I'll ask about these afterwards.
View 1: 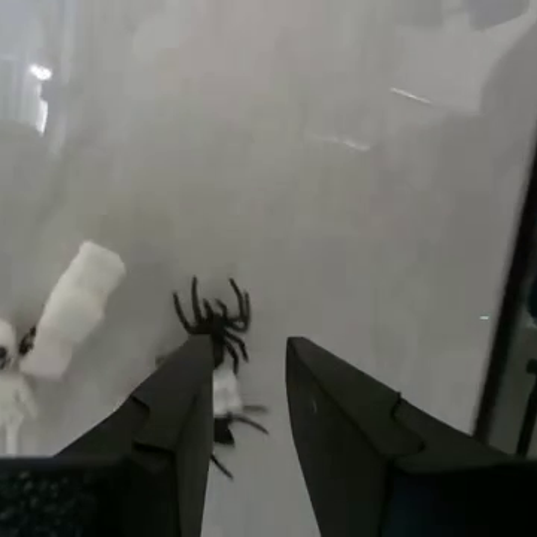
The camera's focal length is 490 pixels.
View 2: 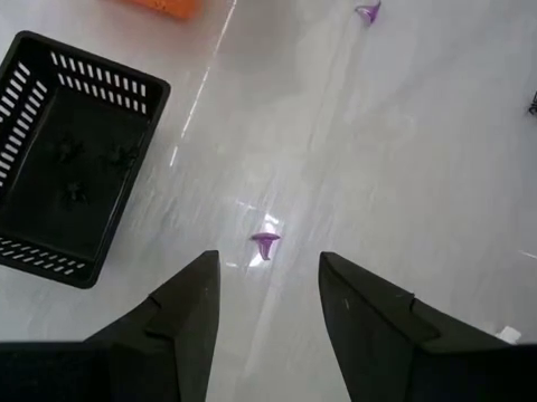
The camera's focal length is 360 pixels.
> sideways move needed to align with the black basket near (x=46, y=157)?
6 inches to the left
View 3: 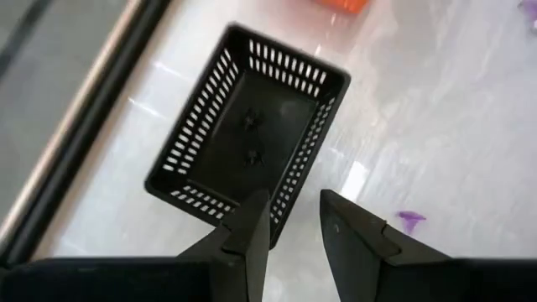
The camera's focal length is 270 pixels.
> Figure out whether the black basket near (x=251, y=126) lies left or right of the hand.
left
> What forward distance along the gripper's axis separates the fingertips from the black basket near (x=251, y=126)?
about 6 inches
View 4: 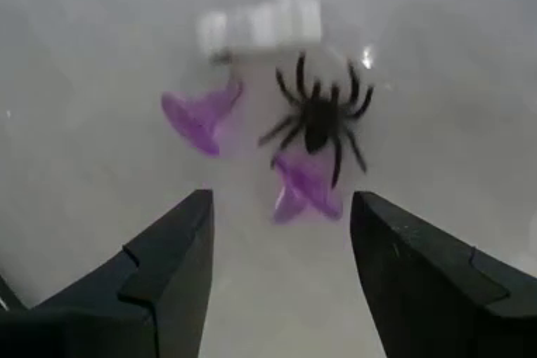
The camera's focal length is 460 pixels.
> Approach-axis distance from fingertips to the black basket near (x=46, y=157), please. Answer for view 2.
about 7 inches
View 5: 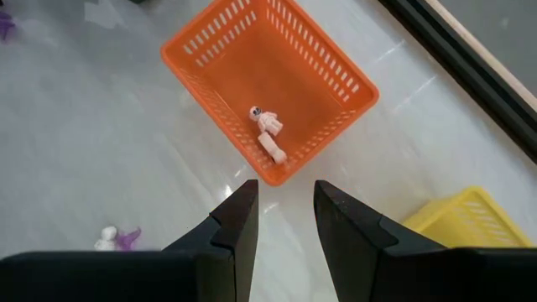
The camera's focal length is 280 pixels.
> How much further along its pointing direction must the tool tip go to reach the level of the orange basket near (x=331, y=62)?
about 6 inches
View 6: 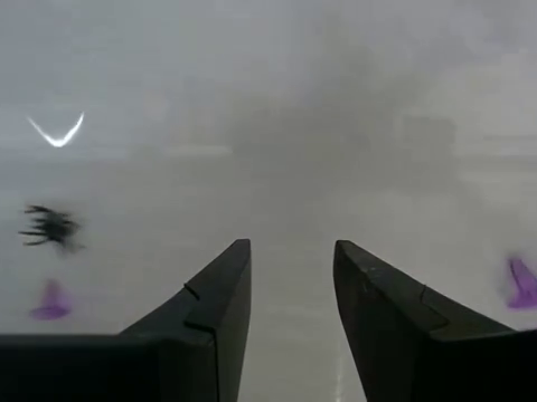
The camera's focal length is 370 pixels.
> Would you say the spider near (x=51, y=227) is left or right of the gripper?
left
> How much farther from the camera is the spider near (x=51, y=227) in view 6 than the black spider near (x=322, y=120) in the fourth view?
3 inches
